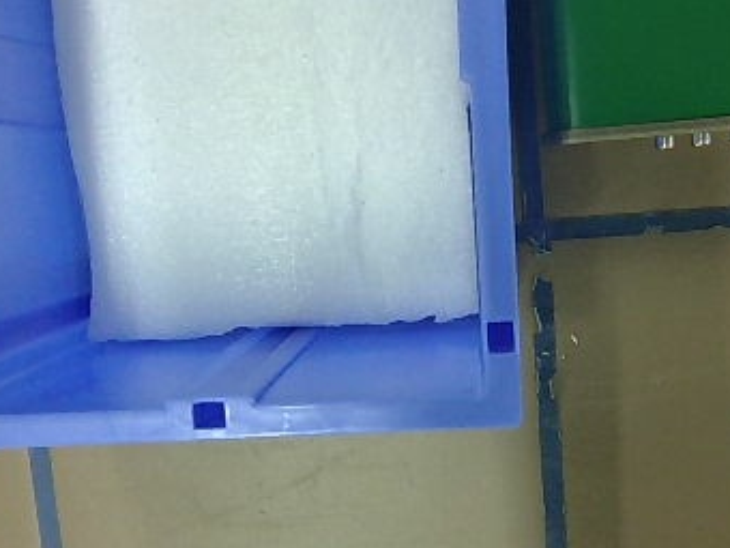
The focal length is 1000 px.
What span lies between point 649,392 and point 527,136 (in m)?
0.130

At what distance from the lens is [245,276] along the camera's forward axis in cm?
42.5

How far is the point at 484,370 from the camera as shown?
318mm

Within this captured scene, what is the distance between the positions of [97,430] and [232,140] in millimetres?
141

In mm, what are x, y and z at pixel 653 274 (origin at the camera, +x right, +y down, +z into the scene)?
(131, 0, 442)

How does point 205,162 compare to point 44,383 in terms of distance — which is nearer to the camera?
point 44,383

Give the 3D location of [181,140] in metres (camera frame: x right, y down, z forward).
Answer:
(-0.075, -0.055, 0.422)

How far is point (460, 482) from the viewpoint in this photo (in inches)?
18.22

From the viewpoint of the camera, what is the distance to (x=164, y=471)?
47.8cm

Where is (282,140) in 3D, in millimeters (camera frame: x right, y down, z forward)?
(-34, -55, 417)

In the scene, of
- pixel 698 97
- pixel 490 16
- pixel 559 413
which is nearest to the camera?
pixel 490 16

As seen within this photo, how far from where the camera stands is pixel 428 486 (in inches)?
18.30

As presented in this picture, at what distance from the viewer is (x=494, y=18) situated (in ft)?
1.007

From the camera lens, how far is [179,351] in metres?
0.421

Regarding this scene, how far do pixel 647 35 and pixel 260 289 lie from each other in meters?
0.186

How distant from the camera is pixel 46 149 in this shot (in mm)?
421

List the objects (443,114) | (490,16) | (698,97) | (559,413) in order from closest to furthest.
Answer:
(490,16) < (698,97) < (443,114) < (559,413)

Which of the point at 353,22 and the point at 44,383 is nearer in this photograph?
the point at 44,383

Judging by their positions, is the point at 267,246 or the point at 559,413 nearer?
the point at 267,246

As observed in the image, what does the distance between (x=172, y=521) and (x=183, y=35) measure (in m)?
0.224

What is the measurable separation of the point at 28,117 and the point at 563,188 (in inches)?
8.83

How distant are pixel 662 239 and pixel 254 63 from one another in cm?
19.3

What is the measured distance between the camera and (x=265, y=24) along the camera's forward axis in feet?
1.355
